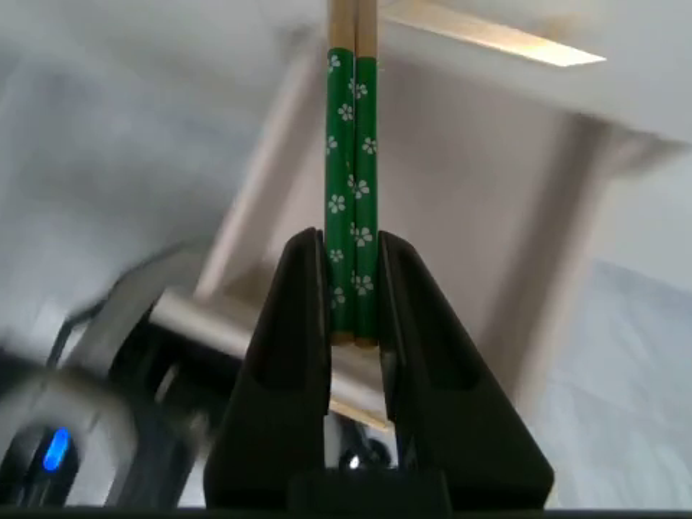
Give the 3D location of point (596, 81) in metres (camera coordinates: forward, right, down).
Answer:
(0.366, 0.187, -0.134)

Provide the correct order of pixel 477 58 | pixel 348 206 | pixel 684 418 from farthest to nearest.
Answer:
pixel 684 418, pixel 477 58, pixel 348 206

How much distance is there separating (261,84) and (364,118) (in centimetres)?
50.8

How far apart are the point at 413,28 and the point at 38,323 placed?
1.099m

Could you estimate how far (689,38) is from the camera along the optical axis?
29.7 centimetres

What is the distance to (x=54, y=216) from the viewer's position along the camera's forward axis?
1067 millimetres

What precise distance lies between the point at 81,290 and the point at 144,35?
0.690 m

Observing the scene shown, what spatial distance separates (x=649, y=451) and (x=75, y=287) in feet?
4.081

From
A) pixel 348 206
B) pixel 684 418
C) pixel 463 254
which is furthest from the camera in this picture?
pixel 684 418

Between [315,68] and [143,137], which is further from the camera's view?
[143,137]

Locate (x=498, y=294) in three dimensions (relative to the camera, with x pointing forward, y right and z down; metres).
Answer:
(0.608, 0.189, 0.044)

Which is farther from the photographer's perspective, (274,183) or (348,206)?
(274,183)

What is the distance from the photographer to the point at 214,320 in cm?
46.6

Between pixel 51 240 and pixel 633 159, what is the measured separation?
114.3cm

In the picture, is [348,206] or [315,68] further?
[315,68]

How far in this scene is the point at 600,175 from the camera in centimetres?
48.3

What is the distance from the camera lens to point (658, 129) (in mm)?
393

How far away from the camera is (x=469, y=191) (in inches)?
23.53

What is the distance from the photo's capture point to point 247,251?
53.2 centimetres

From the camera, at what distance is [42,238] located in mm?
1070

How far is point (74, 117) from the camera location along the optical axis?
1065 millimetres

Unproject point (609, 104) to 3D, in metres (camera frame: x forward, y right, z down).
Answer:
(0.387, 0.207, -0.123)

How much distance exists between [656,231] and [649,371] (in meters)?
0.475
